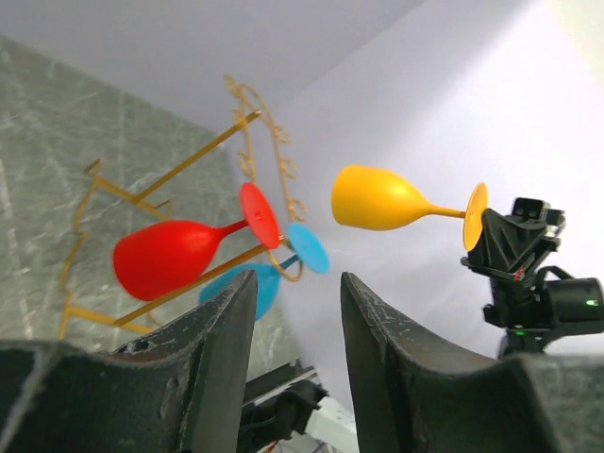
Query: From where this photo was taken, how far away is the spot at pixel (69, 243)? A rough figure will do.
Result: 57 cm
Query: From where this photo was taken, how far away is the spot at pixel (343, 391)? A rough figure will do.
Result: 94 cm
Query: From where this photo was taken, how far away is the spot at pixel (491, 244)? A rough figure will do.
Result: 44 cm
Query: From where this photo was taken, how far away is the spot at pixel (356, 230)? A rough figure will do.
Result: 95 cm
Query: From where this photo was taken, how far away is the spot at pixel (593, 271)? A rough figure will do.
Result: 73 cm
Query: From where this photo was taken, how far away is the spot at pixel (338, 201)? A rough figure will do.
Result: 47 cm
Query: Tell me the distance between the camera and the spot at pixel (430, 15). A rough figure will do.
Result: 92 cm
Query: how far is it the spot at pixel (343, 391) to the spot at pixel (491, 244)
A rough figure will do.
Result: 64 cm
